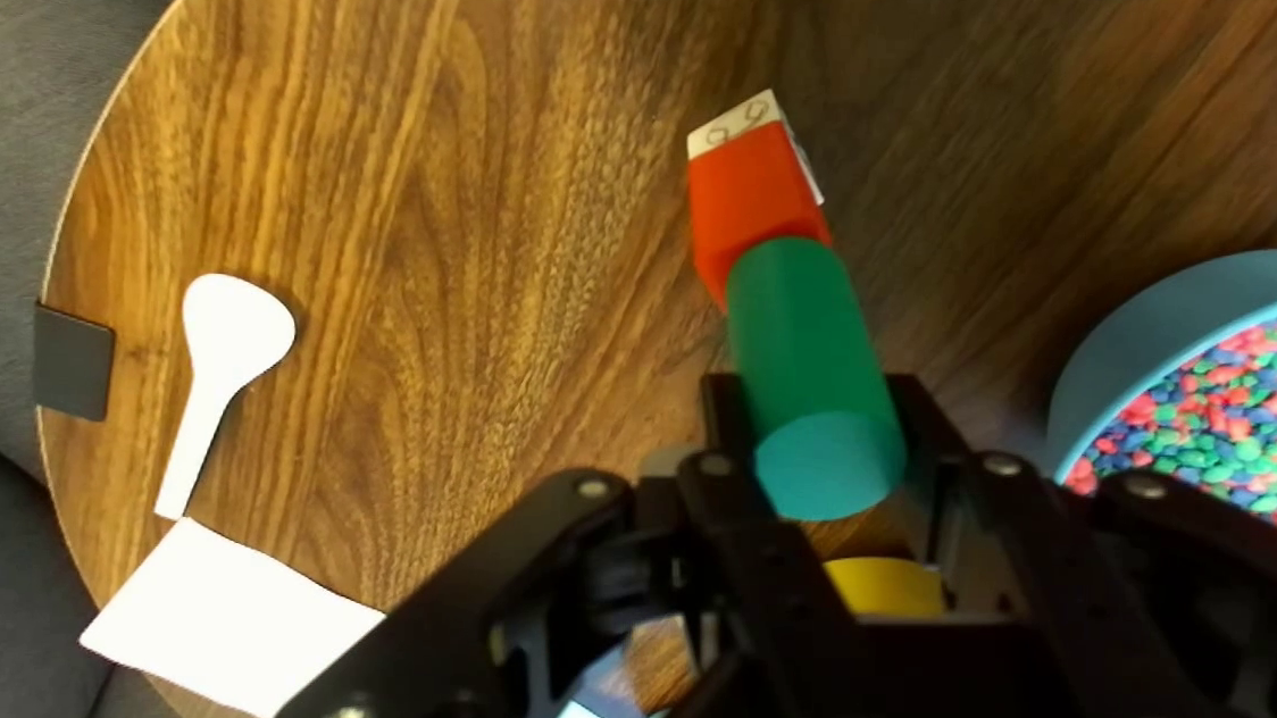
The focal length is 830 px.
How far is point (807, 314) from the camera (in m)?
0.161
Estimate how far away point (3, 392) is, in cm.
116.1
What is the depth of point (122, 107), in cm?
26.2
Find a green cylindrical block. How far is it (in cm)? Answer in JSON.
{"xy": [824, 417], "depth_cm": 14.0}
